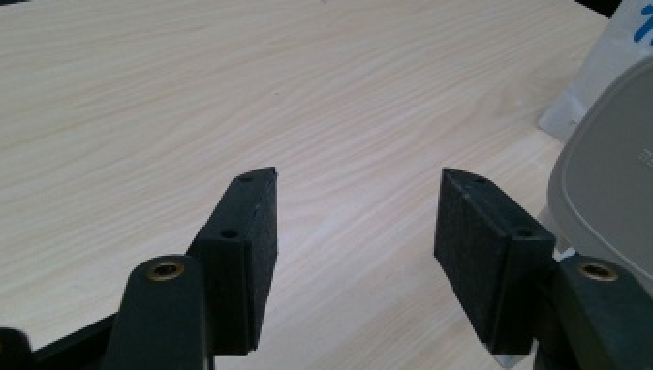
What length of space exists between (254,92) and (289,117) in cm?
4.2

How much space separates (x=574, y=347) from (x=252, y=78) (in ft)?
1.133

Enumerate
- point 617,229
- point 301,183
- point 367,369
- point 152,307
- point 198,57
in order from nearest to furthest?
point 152,307, point 617,229, point 367,369, point 301,183, point 198,57

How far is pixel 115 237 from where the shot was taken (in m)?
0.253

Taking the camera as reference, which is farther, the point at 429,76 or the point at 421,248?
the point at 429,76

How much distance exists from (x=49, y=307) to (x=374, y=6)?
42.7 centimetres

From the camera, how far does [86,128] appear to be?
0.310 m

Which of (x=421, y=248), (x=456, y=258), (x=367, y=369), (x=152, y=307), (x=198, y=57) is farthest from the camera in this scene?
(x=198, y=57)

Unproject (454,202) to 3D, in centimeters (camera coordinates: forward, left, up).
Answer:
(10.5, -3.2, -0.4)

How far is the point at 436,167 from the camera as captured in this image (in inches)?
12.74

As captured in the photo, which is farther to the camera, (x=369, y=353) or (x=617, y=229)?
(x=369, y=353)

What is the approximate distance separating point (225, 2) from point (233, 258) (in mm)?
435

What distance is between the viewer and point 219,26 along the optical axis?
0.421 metres

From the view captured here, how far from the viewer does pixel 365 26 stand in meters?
0.452

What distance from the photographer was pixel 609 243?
155 mm

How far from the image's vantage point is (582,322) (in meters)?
0.062

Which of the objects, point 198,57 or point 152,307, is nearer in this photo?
point 152,307

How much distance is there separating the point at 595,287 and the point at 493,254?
19 millimetres

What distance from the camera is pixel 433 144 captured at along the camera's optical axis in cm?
34.1

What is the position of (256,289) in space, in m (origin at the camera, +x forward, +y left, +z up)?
(0.086, 0.014, -0.022)

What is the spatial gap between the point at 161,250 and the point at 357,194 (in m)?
0.133

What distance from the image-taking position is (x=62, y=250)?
24.3cm

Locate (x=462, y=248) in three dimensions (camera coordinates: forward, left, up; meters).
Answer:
(0.099, -0.032, -0.015)
